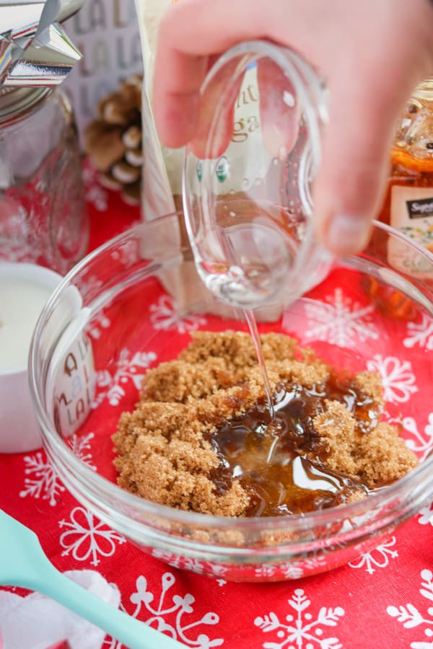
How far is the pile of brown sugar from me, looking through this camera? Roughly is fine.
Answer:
~0.43 metres
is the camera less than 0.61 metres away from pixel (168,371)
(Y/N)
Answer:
Y
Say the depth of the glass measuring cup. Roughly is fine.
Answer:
~0.44 metres
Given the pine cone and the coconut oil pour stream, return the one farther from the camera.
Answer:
the pine cone
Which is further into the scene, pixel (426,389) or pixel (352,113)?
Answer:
pixel (426,389)
